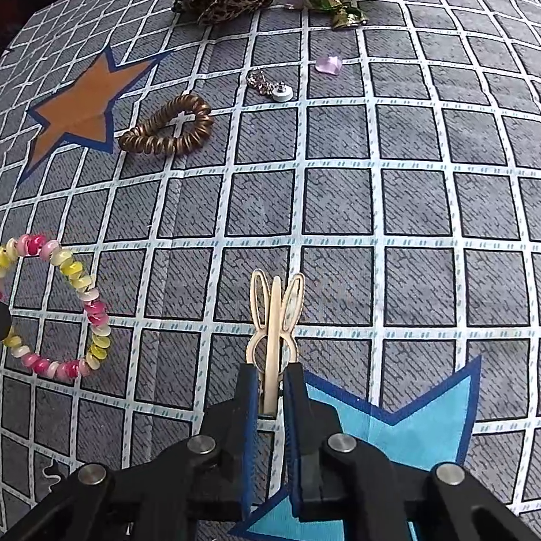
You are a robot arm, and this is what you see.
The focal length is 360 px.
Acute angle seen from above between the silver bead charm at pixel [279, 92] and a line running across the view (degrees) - 48 degrees
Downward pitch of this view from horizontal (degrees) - 69 degrees
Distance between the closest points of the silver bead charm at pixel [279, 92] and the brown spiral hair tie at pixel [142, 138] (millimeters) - 32 millimetres
